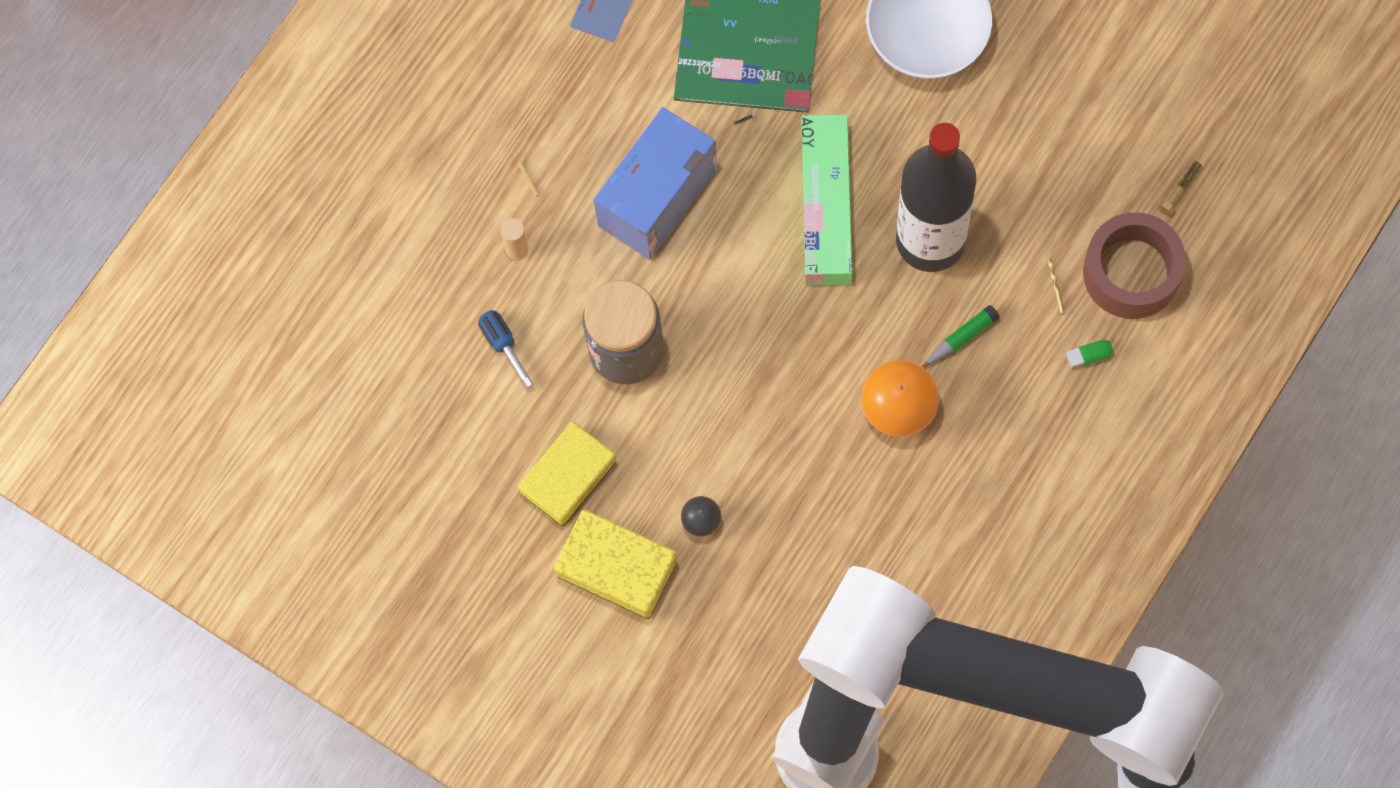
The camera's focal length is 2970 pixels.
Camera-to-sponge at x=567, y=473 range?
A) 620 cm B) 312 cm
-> B
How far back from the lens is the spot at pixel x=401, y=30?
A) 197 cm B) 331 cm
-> B
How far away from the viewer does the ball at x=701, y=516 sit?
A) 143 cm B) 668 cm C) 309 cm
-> C
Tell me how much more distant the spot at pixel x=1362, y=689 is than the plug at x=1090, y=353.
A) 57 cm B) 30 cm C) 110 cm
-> A
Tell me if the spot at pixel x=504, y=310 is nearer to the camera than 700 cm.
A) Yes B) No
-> A
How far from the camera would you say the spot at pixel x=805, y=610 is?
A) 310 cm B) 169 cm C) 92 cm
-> A
